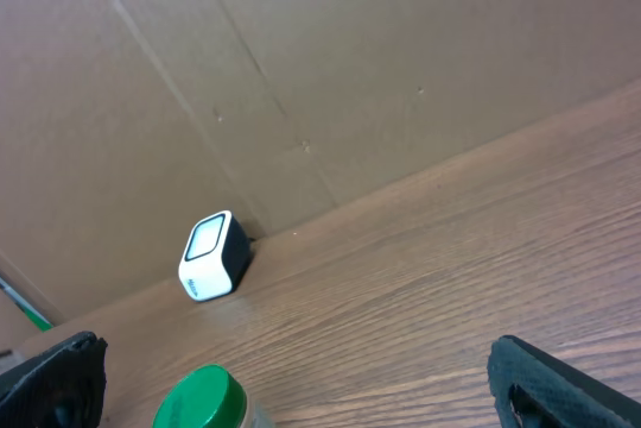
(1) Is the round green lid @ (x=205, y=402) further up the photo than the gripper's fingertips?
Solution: No
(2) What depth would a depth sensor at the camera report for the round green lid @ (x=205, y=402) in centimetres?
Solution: 27.0
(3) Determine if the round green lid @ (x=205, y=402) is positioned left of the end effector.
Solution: Yes
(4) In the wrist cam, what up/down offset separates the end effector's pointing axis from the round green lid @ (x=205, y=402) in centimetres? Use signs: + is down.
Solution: 16.3
